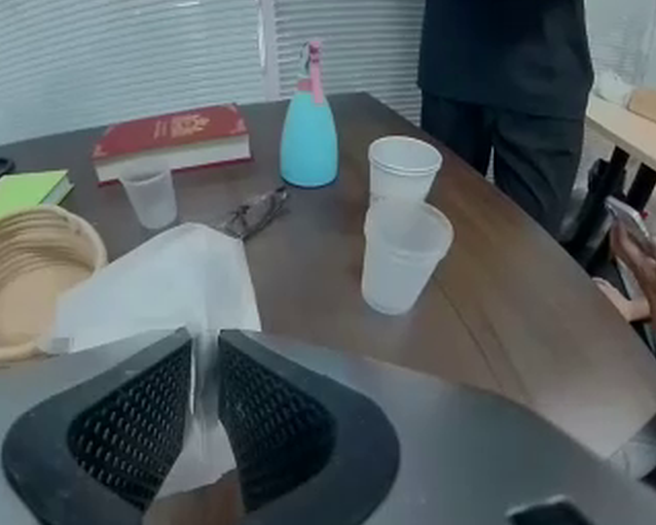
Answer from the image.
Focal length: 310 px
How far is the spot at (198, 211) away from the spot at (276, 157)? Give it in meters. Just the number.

0.176

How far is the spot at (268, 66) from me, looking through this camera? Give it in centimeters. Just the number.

71.3

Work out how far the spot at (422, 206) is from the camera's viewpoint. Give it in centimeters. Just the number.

28.3

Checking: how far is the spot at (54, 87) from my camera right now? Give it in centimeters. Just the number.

51.2

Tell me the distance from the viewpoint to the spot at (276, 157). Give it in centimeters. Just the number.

48.8

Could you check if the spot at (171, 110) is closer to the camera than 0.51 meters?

no

